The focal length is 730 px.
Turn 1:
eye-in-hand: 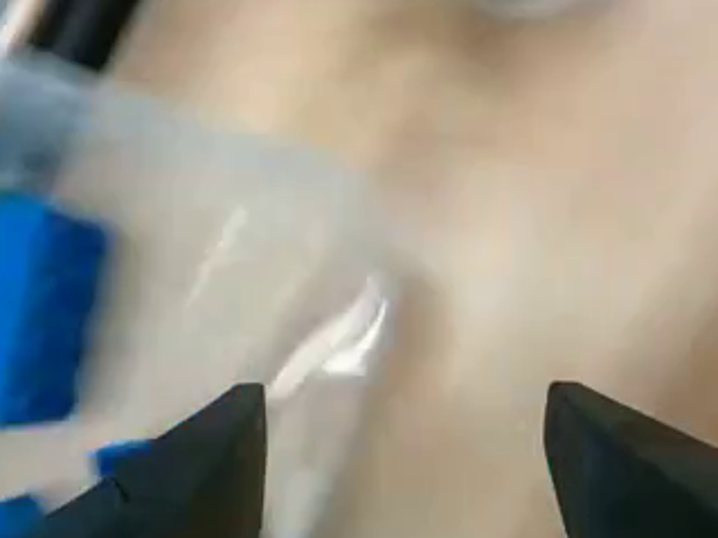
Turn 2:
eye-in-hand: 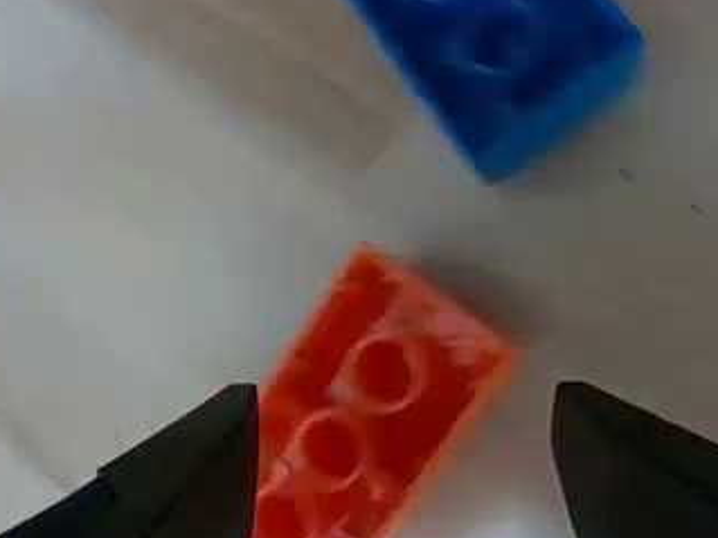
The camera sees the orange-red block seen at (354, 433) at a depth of 0.12 m.
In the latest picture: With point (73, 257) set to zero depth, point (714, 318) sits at -0.04 m.
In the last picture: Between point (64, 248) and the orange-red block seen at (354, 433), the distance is 0.09 m.
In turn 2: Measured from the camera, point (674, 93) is 0.13 m away.
